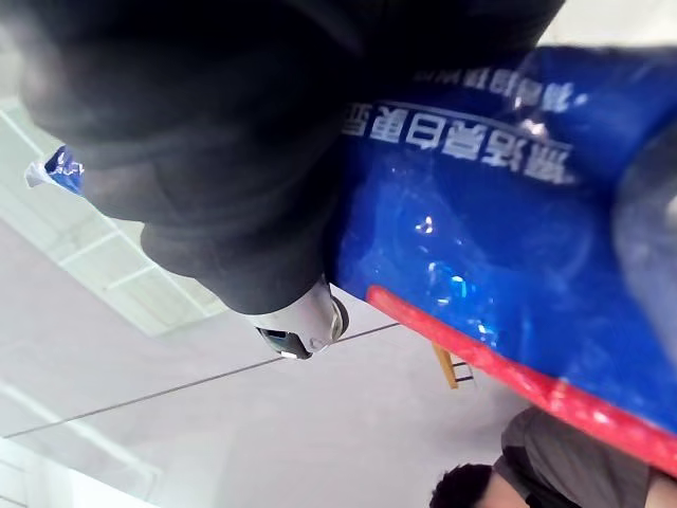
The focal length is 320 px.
How far is point (579, 488) located from point (123, 93)?
1. 454 mm
2. 829 mm
3. 1514 mm
4. 2763 mm
=> 2.
From where the camera sits, does point (579, 488) lie nearer than point (575, 418)?
1. Yes
2. No
=> 2.
From the camera, how far is point (608, 300)?
1. 73 mm
2. 113 mm
3. 48 mm
=> 3.
please estimate depth for point (147, 130)
1. 138 mm
2. 44 mm
3. 78 mm
=> 2.
Is point (394, 141) nearer the camera than point (123, 93), or is it the reverse?
1. point (123, 93)
2. point (394, 141)
=> 1.
At what distance from the camera does point (122, 71) appear?
1. 25 mm
2. 37 mm
=> 2.
